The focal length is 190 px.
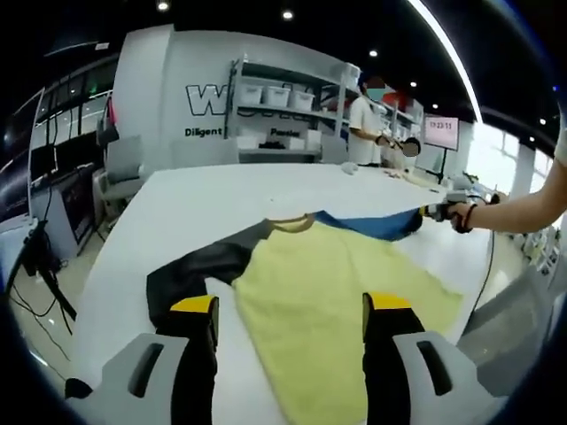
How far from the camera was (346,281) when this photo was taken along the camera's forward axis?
0.956ft

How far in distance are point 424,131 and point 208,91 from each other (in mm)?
2899

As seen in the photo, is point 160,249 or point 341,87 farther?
point 341,87

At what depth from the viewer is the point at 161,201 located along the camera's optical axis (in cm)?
50.7

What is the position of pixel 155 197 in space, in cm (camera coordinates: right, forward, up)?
(-45.9, 53.4, 5.3)

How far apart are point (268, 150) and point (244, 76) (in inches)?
49.90

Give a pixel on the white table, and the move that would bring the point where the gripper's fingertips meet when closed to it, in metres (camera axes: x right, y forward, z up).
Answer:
[221, 190], offset (-0.230, 0.509, 0.127)

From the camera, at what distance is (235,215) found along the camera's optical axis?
1.551 feet

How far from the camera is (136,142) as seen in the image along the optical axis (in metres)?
1.461

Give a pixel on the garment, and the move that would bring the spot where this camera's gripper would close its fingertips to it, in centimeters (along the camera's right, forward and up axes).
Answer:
(341, 275), offset (9.6, 17.9, -5.9)

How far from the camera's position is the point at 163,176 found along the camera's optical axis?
0.756 metres

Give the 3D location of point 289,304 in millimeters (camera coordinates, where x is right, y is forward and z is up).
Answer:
(2, 242, -129)

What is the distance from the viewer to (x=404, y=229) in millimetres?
465

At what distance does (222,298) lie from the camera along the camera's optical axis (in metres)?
0.238

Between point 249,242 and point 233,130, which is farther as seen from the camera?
point 233,130

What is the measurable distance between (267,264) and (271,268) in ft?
0.038

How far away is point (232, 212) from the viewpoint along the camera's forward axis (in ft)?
1.612

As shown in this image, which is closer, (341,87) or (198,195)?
(198,195)

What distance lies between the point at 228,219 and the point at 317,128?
3.019 meters
